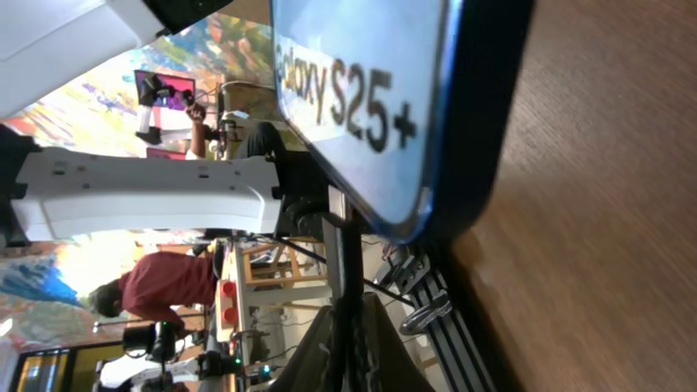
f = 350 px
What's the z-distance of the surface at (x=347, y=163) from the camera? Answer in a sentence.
I'd estimate 0.05 m.
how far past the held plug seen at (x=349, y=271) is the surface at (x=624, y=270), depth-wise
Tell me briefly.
Something like 0.13 m.
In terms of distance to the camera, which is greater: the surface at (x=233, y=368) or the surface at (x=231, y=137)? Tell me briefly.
Probably the surface at (x=231, y=137).
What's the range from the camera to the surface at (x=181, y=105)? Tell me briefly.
About 2.11 m from the camera.
